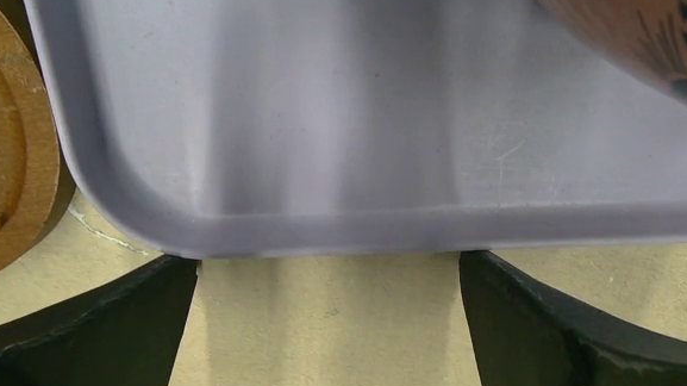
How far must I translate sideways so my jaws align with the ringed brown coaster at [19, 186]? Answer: Roughly 88 mm left for the ringed brown coaster at [19, 186].
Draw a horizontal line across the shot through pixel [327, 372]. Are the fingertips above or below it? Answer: The fingertips appear above pixel [327, 372] in the shot.
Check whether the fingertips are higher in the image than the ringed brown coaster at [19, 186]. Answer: No.
